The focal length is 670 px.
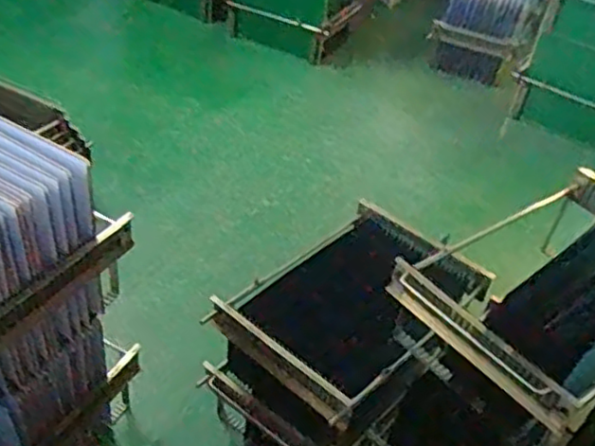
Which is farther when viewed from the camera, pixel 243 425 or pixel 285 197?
pixel 285 197

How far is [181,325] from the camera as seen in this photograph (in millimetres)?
2006

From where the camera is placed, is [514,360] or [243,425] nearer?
[514,360]

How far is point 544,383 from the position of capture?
1.176m

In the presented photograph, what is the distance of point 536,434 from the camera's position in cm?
139.6

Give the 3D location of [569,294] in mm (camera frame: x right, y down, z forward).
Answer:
(498, 135, 1271)

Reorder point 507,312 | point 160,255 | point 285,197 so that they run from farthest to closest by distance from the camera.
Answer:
point 285,197 → point 160,255 → point 507,312

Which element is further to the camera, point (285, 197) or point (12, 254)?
point (285, 197)

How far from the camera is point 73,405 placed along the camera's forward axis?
1.477 m

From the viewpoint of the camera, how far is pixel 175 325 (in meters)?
2.010

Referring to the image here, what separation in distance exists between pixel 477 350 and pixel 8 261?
0.871 meters

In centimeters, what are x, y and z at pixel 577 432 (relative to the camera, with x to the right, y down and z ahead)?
(56.7, 42.7, 138.2)

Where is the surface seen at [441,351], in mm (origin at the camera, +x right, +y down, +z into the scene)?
(320, 288, 1506)

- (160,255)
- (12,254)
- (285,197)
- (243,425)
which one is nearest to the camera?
(12,254)

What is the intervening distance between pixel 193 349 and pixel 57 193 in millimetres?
855

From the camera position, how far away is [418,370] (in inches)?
59.87

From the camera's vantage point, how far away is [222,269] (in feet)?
7.008

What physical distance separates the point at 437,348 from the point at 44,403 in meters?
0.872

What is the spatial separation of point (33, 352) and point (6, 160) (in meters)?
0.383

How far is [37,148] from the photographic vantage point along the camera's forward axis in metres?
1.284

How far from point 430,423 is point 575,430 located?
294 mm

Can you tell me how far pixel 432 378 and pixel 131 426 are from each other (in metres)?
0.811

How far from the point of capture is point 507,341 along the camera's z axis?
4.086 feet
